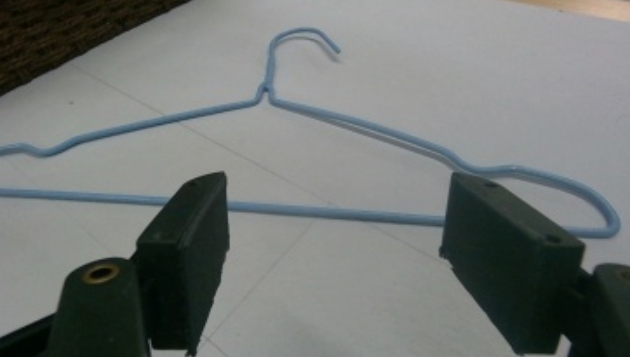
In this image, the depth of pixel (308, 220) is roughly 8.0 inches.
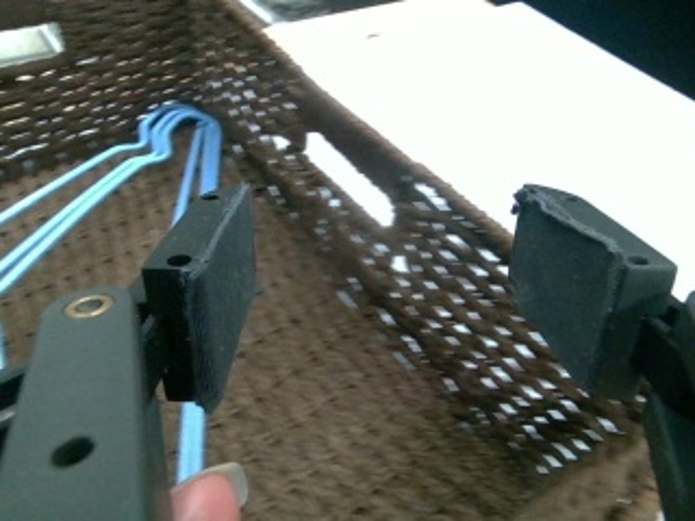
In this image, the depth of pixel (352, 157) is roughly 9.9 inches.
